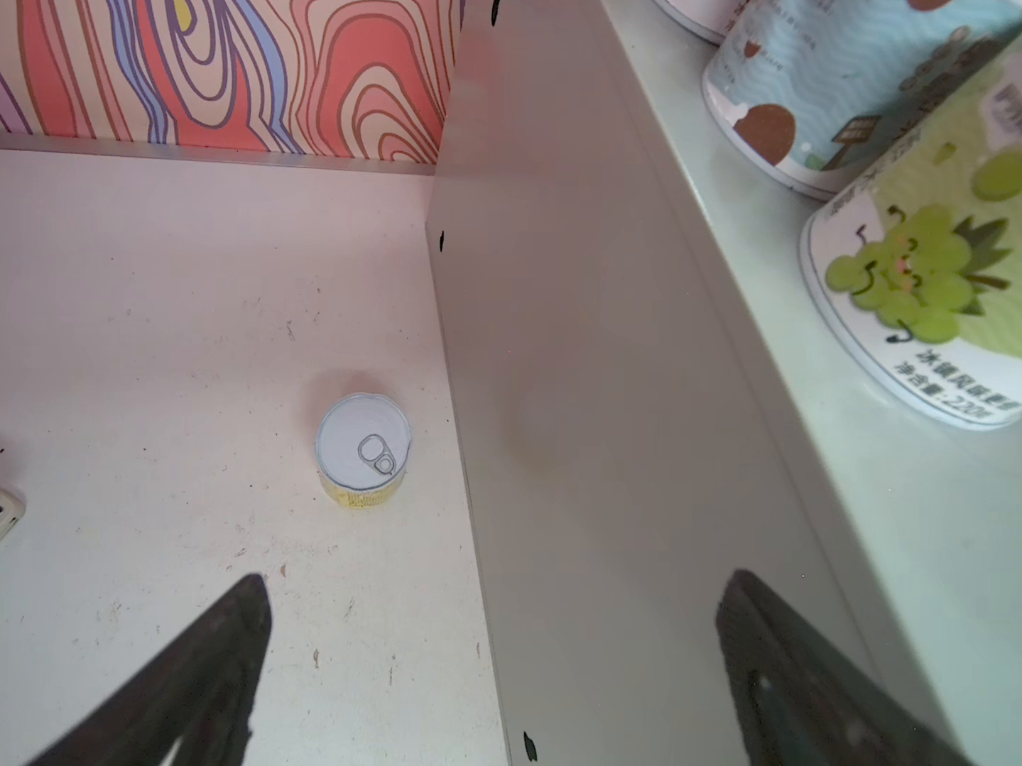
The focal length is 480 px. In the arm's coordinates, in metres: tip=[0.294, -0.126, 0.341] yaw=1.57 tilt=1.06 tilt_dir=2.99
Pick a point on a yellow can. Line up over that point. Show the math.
Yellow can: at (362, 449)
Going straight down, the gripper lands at: (373, 648)
Gap right in the image: about -0.028 m
Gap up in the image: about 0.122 m
Image right, in the arm's axes = (cos(yaw), sin(yaw)) = (cos(1.57), sin(1.57)) = (0.001, 1.000)
Image up, in the arm's axes = (-sin(yaw), cos(yaw)) = (-1.000, 0.001)
Move = gap right * image right + gap up * image up = -0.028 * (0.001, 1.000) + 0.122 * (-1.000, 0.001) = (-0.122, -0.028) m
New position = tip + move = (0.294, -0.126) + (-0.122, -0.028) = (0.172, -0.154) m
Length of the move = sqrt((-0.122)^2 + (-0.028)^2) = 0.125 m
Lined up before the move (within 0.02 m)? 0.125 >= 0.02, so no
